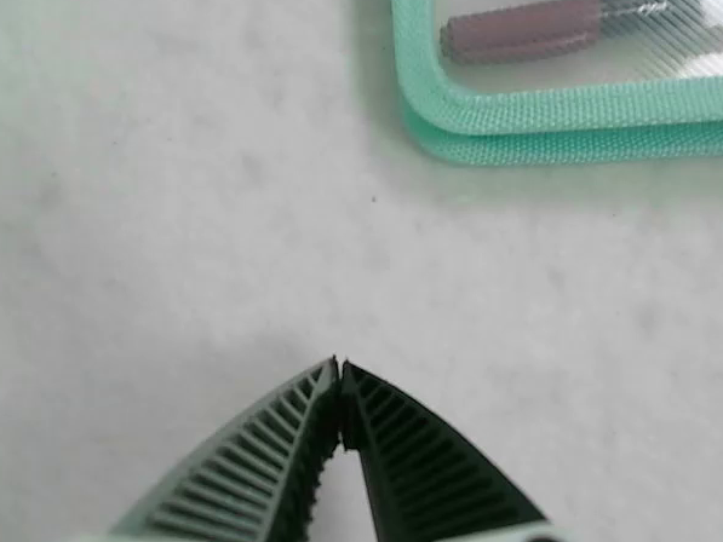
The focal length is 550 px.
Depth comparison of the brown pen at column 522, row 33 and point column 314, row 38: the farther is point column 314, row 38.
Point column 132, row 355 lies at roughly 20.6 centimeters from the camera.
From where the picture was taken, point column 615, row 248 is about 18.5 centimeters away.
